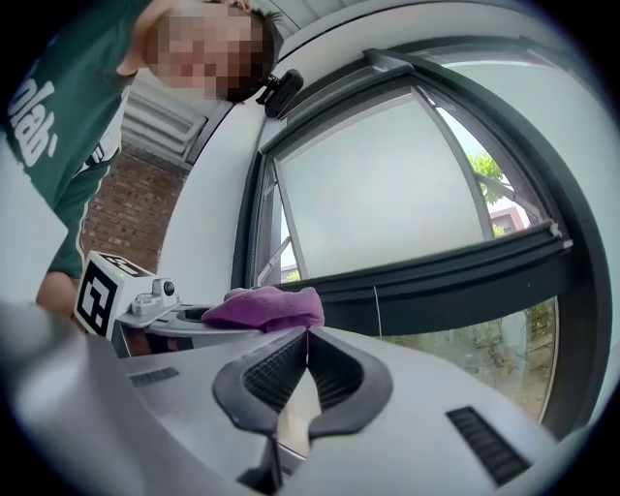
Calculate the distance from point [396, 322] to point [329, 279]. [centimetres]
15.2
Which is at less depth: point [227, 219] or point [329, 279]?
point [329, 279]
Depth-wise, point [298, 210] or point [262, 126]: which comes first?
point [298, 210]
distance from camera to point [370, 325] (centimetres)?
25.0
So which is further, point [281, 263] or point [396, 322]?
point [281, 263]
